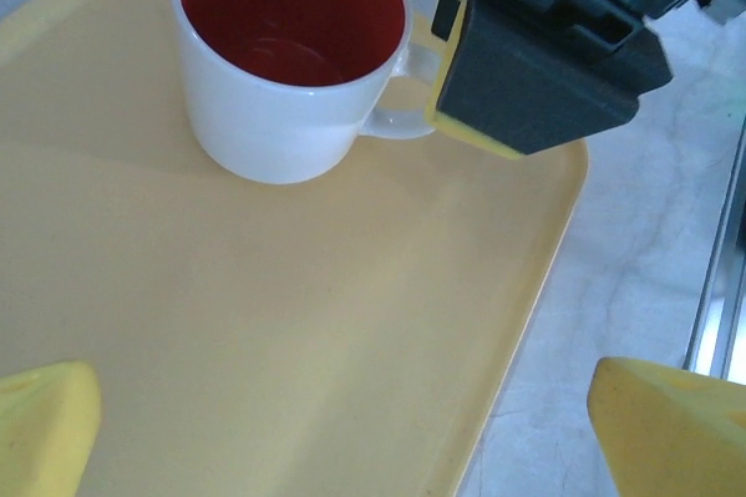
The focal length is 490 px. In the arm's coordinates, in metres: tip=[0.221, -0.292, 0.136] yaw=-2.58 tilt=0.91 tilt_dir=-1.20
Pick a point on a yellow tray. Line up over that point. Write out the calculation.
Yellow tray: pixel (306, 340)
Going straight down, the gripper lands at: (278, 408)
Error right in the image ~ 0.011 m
Error up in the image ~ 0.026 m
Image right, in the arm's axes = (cos(yaw), sin(yaw)) = (cos(-2.58), sin(-2.58)) = (-0.846, -0.533)
Image up, in the arm's axes = (-sin(yaw), cos(yaw)) = (0.533, -0.846)
Move = error right * image right + error up * image up = 0.011 * (-0.846, -0.533) + 0.026 * (0.533, -0.846) = (0.005, -0.028) m
Goal = tip + move = (0.221, -0.292) + (0.005, -0.028) = (0.226, -0.320) m
Distance to move = sqrt(0.005**2 + (-0.028)**2) = 0.028 m
Lined up to begin with (within 0.02 m)? 0.028 >= 0.02, so no
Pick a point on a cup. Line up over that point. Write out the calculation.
Cup: pixel (293, 10)
Going straight down, the gripper lands at: (278, 408)
Error right in the image ~ -0.005 m (measured in the arm's xy plane; from this camera angle, the point appears right of the landing spot)
Error up in the image ~ 0.165 m
Image right, in the arm's axes = (cos(yaw), sin(yaw)) = (cos(-2.58), sin(-2.58)) = (-0.846, -0.533)
Image up, in the arm's axes = (-sin(yaw), cos(yaw)) = (0.533, -0.846)
Move = error right * image right + error up * image up = -0.005 * (-0.846, -0.533) + 0.165 * (0.533, -0.846) = (0.092, -0.137) m
Goal = tip + move = (0.221, -0.292) + (0.092, -0.137) = (0.313, -0.429) m
Distance to move = sqrt(0.092**2 + (-0.137)**2) = 0.165 m
Lined up to begin with (within 0.02 m)? 0.165 >= 0.02, so no
